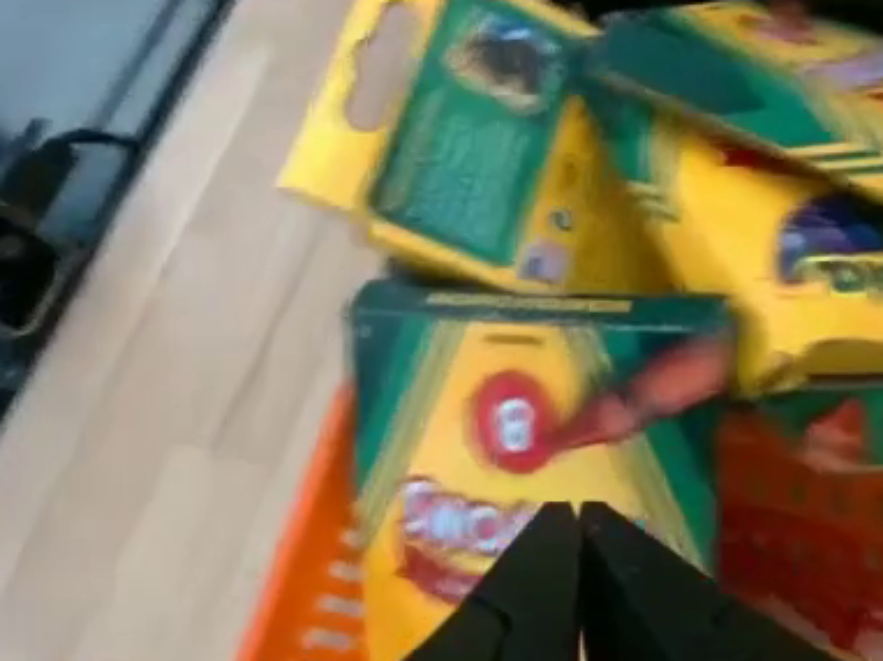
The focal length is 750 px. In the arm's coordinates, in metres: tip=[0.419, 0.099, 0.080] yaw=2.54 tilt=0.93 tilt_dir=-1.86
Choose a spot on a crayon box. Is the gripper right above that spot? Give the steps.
Crayon box: at (521, 456)
Where the gripper would land: (674, 636)
Gap right in the picture ~ -0.007 m
Gap up in the picture ~ 0.012 m
Picture right, in the arm's axes = (cos(yaw), sin(yaw)) = (cos(2.54), sin(2.54)) = (-0.824, 0.566)
Picture up, in the arm's axes = (-sin(yaw), cos(yaw)) = (-0.566, -0.824)
Move = gap right * picture right + gap up * picture up = -0.007 * (-0.824, 0.566) + 0.012 * (-0.566, -0.824) = (-0.001, -0.014) m
Target = tip + move = (0.419, 0.099) + (-0.001, -0.014) = (0.418, 0.085) m
Distance to move = sqrt((-0.001)**2 + (-0.014)**2) = 0.014 m
Lined up (within 0.02 m)? 0.014 < 0.02, so yes
